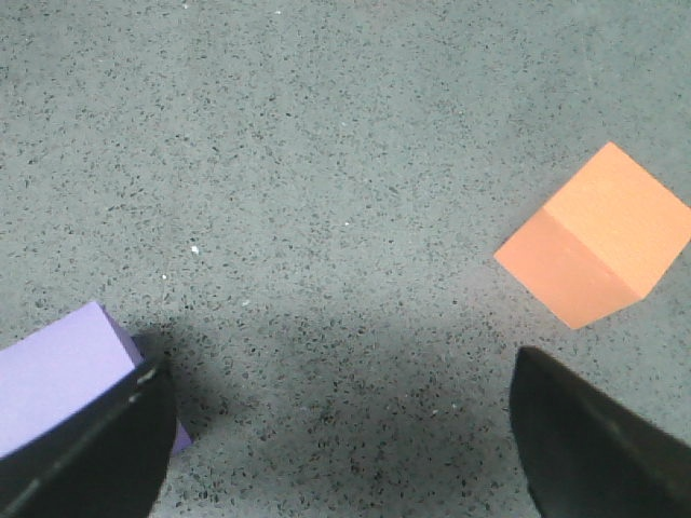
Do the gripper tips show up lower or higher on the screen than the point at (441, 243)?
Lower.
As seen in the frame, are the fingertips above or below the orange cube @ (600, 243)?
Below.
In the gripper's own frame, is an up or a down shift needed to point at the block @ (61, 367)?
Down.
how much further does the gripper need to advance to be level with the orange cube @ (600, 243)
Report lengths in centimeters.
13.5 centimeters.
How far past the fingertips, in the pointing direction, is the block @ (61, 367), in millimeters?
68 millimeters.
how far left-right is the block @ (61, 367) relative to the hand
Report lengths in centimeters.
Left by 10.5 centimeters.
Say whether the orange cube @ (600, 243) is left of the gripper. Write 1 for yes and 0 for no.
0
